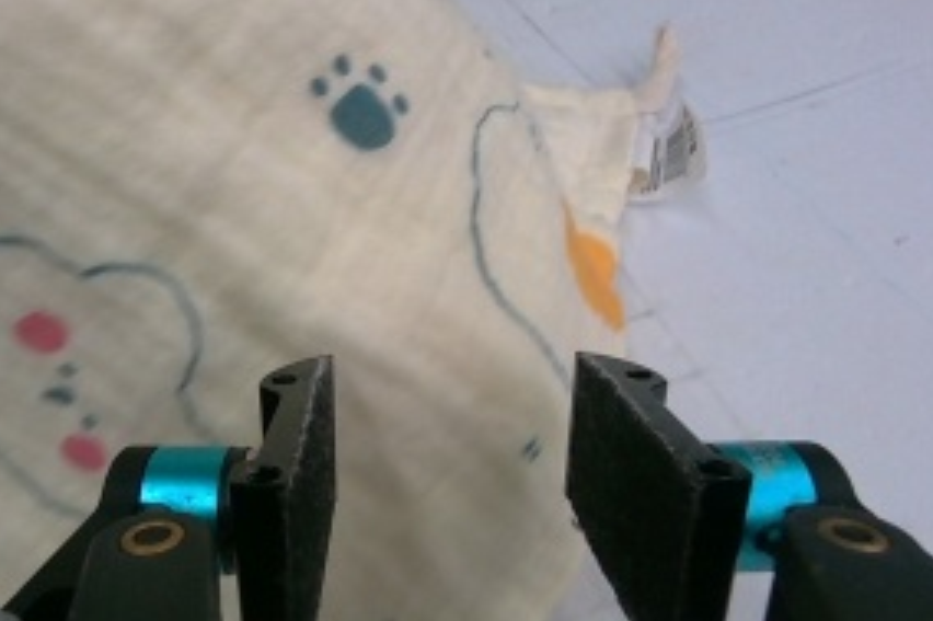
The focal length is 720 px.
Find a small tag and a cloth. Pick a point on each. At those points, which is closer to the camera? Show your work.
Small tag: at (668, 152), depth ~ 20.9 cm
Cloth: at (169, 192), depth ~ 14.9 cm
Compare the depths: 14.9 < 20.9
Closer to the camera: cloth
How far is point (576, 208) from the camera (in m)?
0.199
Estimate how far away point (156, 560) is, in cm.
6.5
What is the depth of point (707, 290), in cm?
18.1
